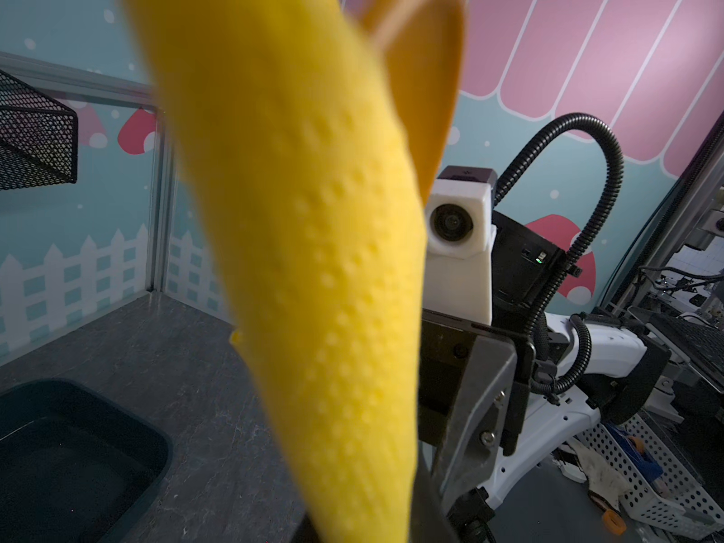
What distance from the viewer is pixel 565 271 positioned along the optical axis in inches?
8.43

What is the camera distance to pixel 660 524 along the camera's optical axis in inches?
25.21

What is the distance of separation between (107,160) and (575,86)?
34.67 inches

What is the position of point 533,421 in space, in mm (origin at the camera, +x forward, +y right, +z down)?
(422, 242, 198)

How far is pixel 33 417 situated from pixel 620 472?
110.3 centimetres

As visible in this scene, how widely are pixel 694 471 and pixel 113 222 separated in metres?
1.443

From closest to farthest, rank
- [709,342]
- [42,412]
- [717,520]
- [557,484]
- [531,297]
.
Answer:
[557,484], [531,297], [42,412], [709,342], [717,520]

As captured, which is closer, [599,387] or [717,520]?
[599,387]

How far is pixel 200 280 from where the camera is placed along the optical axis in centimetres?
81.7

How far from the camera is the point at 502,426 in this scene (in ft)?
0.501

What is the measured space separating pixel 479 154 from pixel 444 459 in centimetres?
57.7

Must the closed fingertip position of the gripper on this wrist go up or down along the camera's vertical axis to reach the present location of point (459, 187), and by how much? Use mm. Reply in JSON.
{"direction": "up", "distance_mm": 87}

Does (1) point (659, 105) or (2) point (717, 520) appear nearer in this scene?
(1) point (659, 105)

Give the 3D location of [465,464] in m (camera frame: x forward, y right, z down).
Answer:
(0.135, 0.046, 0.080)

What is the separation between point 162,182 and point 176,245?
0.503 ft

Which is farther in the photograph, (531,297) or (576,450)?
(576,450)

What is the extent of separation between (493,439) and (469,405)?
3.9 cm

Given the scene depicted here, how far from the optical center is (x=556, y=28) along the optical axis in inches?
19.36

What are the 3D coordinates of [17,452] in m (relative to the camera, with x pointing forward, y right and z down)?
(0.430, -0.456, 0.225)

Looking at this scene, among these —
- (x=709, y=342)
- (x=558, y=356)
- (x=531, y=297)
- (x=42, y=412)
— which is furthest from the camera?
(x=709, y=342)

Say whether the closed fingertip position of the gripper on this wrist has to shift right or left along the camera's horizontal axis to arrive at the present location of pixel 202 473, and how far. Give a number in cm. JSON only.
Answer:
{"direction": "left", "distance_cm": 4.5}

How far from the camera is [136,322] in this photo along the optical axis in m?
0.685

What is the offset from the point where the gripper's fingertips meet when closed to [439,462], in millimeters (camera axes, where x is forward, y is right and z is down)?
(16, 25, 17)

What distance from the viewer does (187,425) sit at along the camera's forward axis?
53.0 centimetres

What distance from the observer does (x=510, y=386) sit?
5.84 inches

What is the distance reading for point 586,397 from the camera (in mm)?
404

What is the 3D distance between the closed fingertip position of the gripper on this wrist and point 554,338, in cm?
29.3
